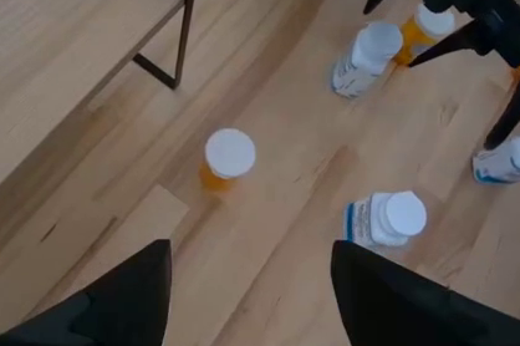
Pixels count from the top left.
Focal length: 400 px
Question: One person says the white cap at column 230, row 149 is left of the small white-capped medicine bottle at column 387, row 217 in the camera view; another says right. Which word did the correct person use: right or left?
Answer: left

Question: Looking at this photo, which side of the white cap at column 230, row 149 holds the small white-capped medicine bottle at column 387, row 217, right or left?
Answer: right

